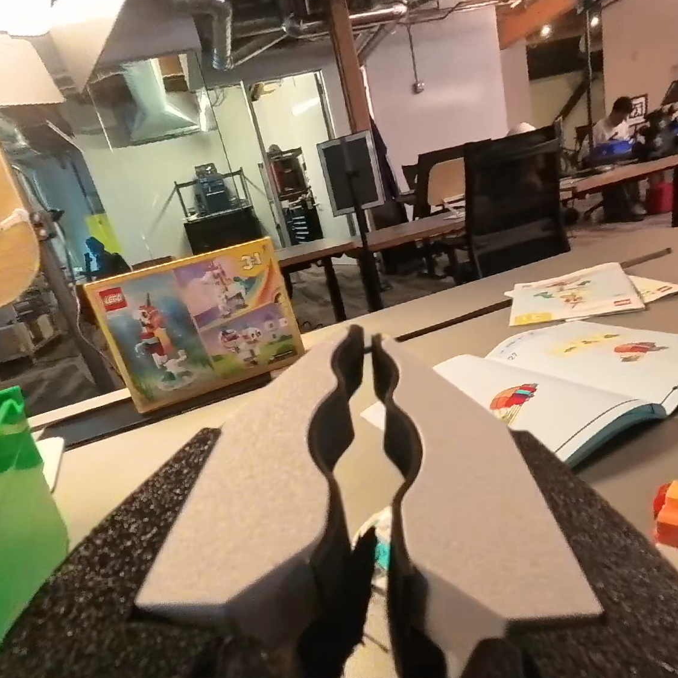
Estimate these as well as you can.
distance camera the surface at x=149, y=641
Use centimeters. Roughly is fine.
From the lens, the surface at x=149, y=641 is about 6 cm away.
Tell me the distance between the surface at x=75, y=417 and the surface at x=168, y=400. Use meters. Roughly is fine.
The 3D distance between the surface at x=75, y=417 and the surface at x=168, y=400 comes to 0.13 m.
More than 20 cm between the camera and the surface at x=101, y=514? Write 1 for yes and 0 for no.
1
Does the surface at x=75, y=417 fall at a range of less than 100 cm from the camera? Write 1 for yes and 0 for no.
1
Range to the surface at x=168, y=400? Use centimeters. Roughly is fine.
Measured from the camera, the surface at x=168, y=400 is 53 cm away.
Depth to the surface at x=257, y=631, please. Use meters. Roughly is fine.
In camera coordinates, the surface at x=257, y=631 has a depth of 0.06 m.
